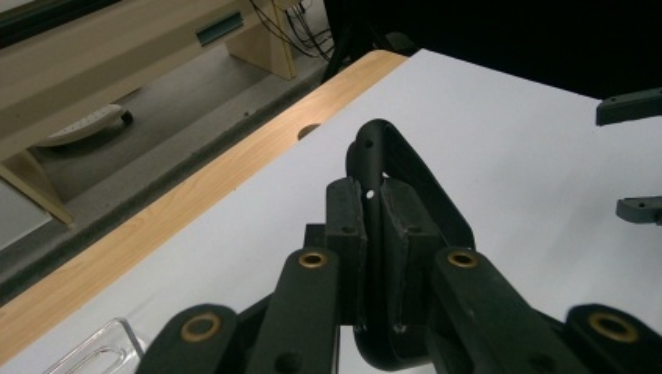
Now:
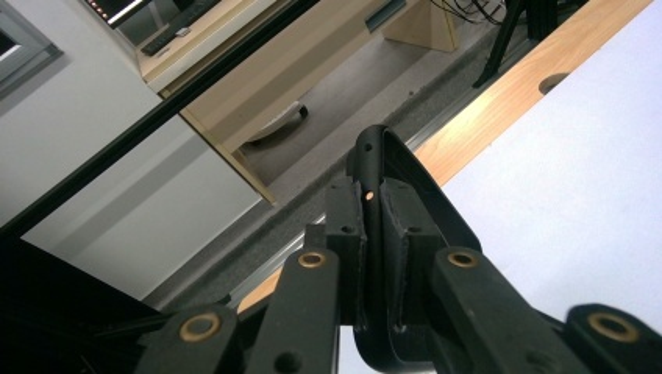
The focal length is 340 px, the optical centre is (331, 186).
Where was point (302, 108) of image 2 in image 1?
[125, 114]
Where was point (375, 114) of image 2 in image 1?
[207, 131]
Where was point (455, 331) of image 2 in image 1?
on the gripper
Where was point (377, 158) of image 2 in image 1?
on the gripper
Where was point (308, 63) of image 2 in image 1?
[122, 66]
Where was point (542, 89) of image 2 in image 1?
[299, 137]
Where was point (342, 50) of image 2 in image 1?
[168, 59]
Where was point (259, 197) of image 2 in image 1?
[48, 217]
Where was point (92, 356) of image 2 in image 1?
out of view
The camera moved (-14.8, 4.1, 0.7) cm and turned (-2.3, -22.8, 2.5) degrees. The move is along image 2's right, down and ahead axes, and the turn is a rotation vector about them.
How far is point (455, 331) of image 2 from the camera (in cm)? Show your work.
Match in image 1: it moves with the camera, so can't triangulate
Estimated depth ~ 6.0 cm
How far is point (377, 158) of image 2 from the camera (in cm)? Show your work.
Match in image 1: it moves with the camera, so can't triangulate
Estimated depth ~ 13.4 cm
